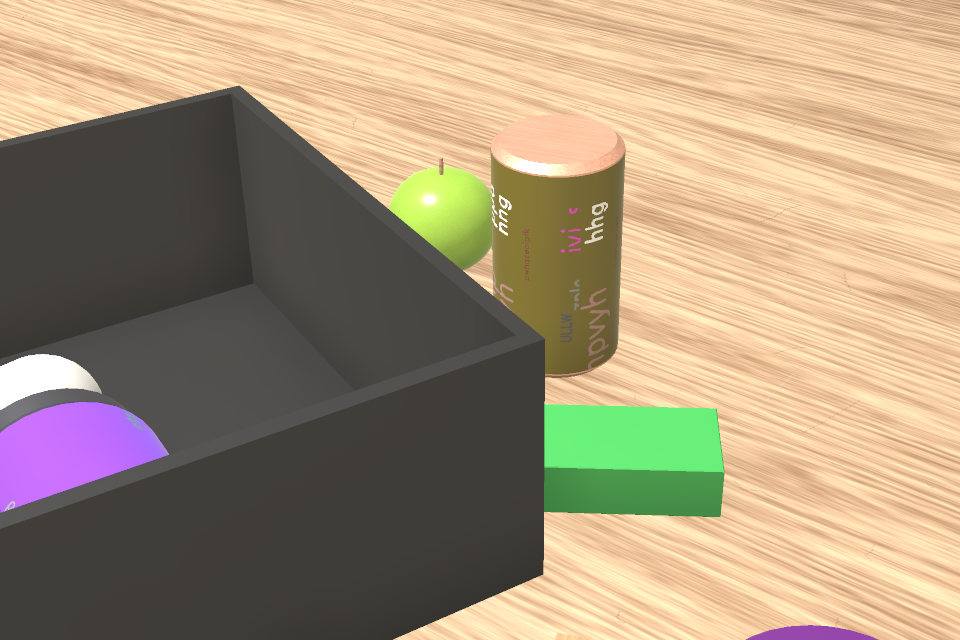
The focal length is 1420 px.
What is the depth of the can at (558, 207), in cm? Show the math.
True span ≈ 13.3 cm
Endpoints: (558, 114), (558, 377)
Span in the image = 377 - 114 = 263 px
Depth = focal length × true span / span in the image = 1420 × 13.3 / 263 = 71.8 cm
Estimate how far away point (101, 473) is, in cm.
52.9
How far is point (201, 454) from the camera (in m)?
0.49
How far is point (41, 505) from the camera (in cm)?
46.7
